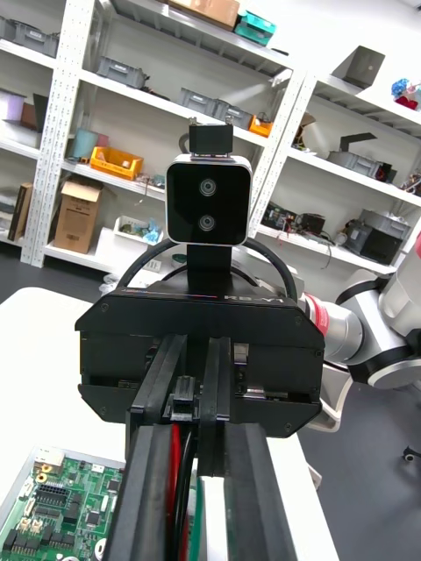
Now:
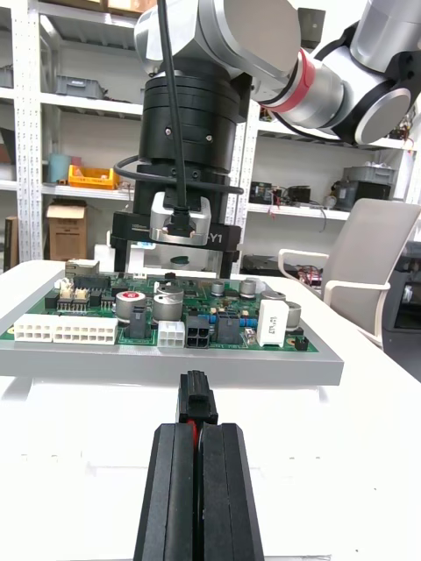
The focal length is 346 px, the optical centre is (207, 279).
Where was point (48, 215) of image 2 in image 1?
[63, 191]
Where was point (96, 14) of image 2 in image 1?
[154, 2]
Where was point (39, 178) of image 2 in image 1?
[62, 152]
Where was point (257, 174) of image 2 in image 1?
[277, 195]
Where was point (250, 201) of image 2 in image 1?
[262, 222]
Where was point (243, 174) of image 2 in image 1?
[262, 196]
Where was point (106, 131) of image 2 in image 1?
[139, 116]
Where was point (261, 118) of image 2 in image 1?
[294, 145]
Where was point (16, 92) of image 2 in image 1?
[57, 62]
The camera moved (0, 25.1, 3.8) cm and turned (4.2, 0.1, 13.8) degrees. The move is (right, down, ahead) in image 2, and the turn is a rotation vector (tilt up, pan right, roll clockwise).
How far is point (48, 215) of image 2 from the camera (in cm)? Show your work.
In image 1: (63, 191)
Lens distortion: small
Without the rotation = (63, 191) rotated by (-4.2, -0.1, -13.8) degrees = (50, 254)
Disparity in y = 254 - 215 = 39 px
Pixels from centre = 254 - 279 = -25 px
Depth = (focal length * move down - pixels from centre * move ahead) / disparity = (346 * 25.1 - (-25) * 3.8) / 39 = (8684.6 - (-95)) / 39 = 8779.6 / 39 = 225.1 cm
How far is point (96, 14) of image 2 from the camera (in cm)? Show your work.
In image 1: (154, 2)
Lens distortion: too large to triangulate
Depth ~ 200.7 cm
